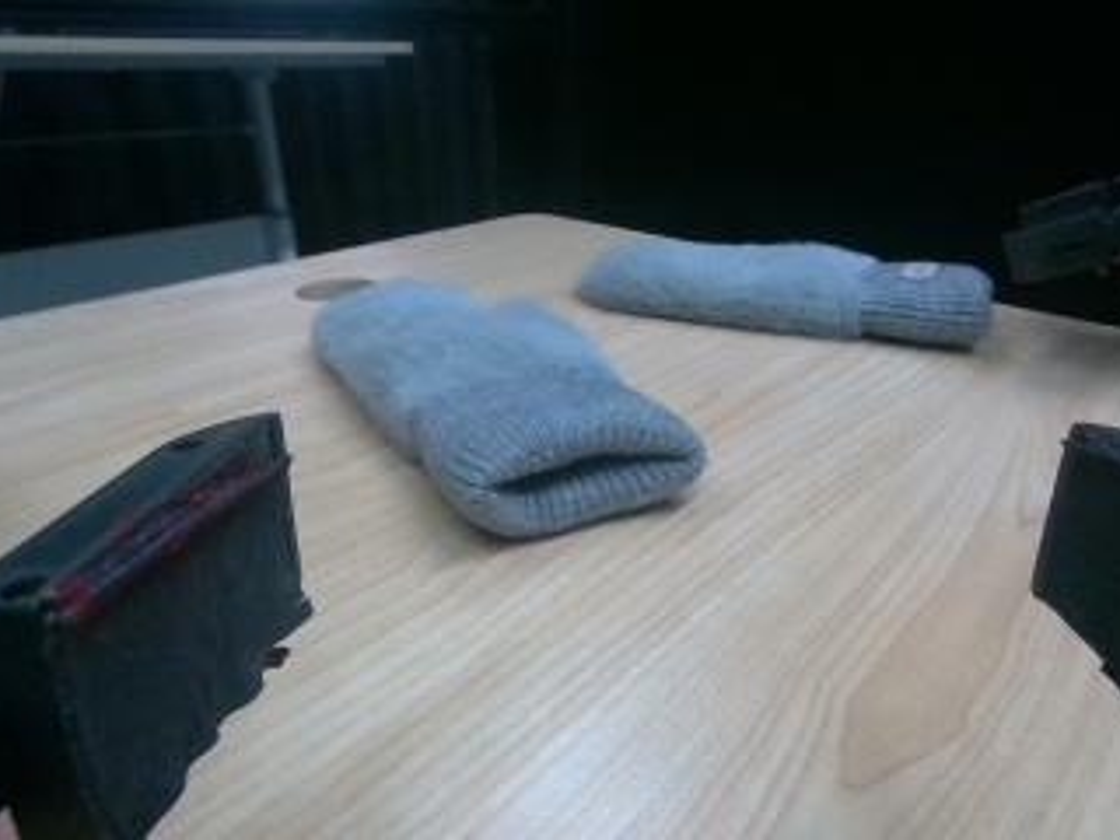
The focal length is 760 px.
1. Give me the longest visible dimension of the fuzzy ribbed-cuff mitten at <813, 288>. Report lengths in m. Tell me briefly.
In real life, the fuzzy ribbed-cuff mitten at <813, 288> is about 0.209 metres long.
